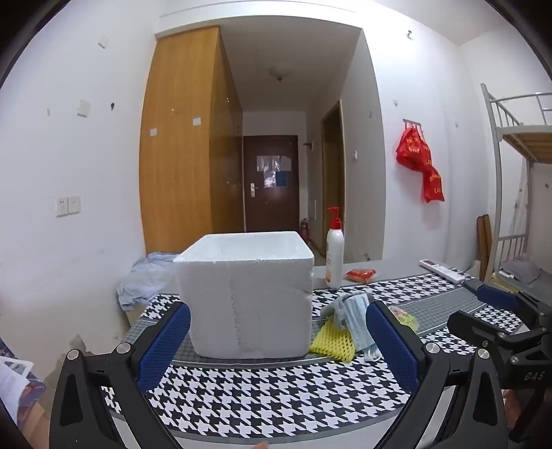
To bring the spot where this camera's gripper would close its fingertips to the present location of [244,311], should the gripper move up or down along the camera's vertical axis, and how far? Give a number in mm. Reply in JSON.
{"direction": "down", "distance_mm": 56}

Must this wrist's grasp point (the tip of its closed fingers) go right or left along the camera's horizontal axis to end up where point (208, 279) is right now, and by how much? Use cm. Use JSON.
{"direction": "left", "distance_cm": 8.5}

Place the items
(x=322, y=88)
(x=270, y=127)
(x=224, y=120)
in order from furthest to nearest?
(x=270, y=127)
(x=322, y=88)
(x=224, y=120)

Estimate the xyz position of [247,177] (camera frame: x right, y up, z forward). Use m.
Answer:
(-0.571, 1.184, 3.837)

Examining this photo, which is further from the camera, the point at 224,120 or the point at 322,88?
the point at 322,88

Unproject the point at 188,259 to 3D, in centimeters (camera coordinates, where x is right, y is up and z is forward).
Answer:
(-11.2, -2.4, 25.1)

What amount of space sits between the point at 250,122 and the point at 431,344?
14.009 feet

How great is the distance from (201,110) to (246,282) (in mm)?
1509

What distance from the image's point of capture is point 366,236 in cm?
176.9

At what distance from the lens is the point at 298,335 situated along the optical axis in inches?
10.87

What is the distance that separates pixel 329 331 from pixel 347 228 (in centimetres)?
200.3

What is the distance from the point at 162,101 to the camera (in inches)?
47.49

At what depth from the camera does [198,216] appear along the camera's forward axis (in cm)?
144.8

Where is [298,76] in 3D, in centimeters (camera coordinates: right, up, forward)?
(27.2, 216.1, 218.8)

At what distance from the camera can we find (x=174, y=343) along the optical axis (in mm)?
86

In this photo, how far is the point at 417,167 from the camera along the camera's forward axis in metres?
1.295

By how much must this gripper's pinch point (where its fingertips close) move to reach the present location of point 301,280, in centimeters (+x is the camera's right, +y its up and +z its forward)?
(2.9, -1.5, 12.7)

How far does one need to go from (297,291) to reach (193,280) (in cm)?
13.1

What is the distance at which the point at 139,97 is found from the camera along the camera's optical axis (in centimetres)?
110.8

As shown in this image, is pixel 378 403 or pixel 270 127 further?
pixel 270 127

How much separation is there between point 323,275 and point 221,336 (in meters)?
0.385

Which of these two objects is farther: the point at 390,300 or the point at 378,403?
the point at 390,300

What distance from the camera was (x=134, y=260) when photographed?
1.279m

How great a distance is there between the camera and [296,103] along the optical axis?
317.5 cm

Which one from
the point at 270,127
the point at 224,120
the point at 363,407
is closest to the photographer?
the point at 363,407

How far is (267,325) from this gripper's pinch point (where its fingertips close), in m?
0.159

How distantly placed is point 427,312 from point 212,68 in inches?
73.94
